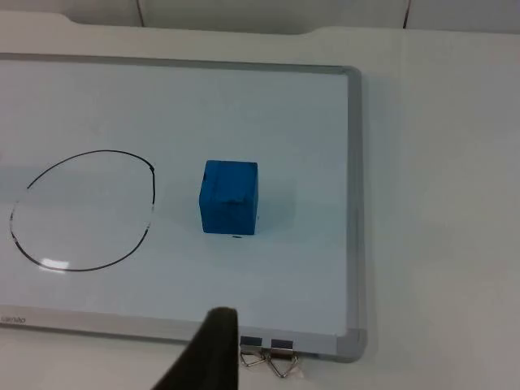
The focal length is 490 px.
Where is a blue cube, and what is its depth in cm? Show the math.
Location: (228, 198)
Edges: (226, 233), (230, 161)
Size in the image = sqrt((230 - 226)^2 + (233 - 161)^2) = 72 px
Actual size: about 6.9 cm
Distance from the camera = focal length * actual size / size in the image = 490 * 6.9 / 72 = 47.0 cm
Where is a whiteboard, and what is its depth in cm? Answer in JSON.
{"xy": [101, 236], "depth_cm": 48.3}
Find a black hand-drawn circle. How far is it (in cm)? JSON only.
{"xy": [101, 150], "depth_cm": 56.2}
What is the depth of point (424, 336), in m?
0.411
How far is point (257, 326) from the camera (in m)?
0.416
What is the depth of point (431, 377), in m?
0.389
